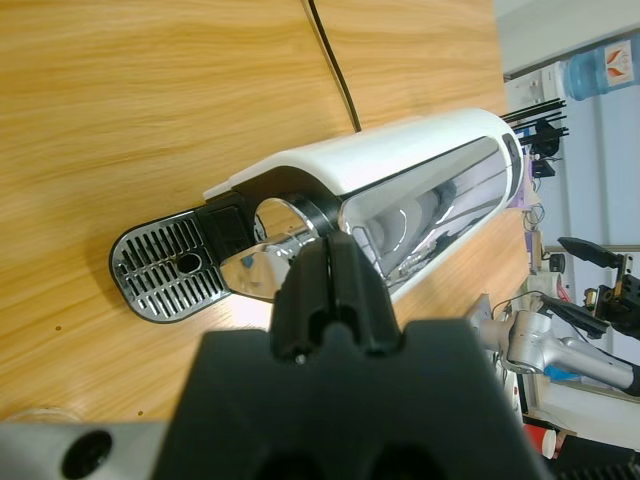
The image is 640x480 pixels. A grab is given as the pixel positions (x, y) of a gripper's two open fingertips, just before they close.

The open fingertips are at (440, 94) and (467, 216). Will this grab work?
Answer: No

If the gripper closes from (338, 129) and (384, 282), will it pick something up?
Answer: Yes

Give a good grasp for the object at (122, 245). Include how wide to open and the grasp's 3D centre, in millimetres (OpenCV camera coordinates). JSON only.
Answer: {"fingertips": [[359, 124], [393, 276]], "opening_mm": 90, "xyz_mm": [30, -31, 172]}

